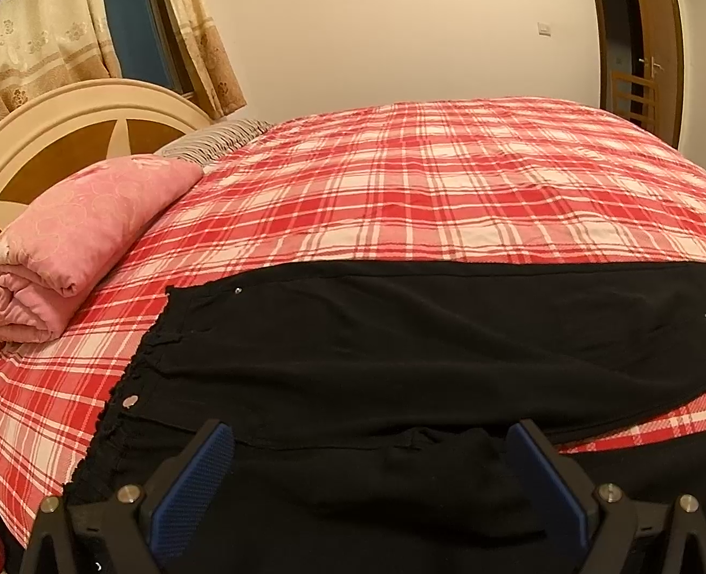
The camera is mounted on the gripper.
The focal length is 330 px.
* **pixel of the plaid bed:** x=432, y=188
* **point x=264, y=515/point x=112, y=185 closer to camera:** point x=264, y=515
* **Distance (point x=544, y=328, the black pants located at x=432, y=350):** 99 mm
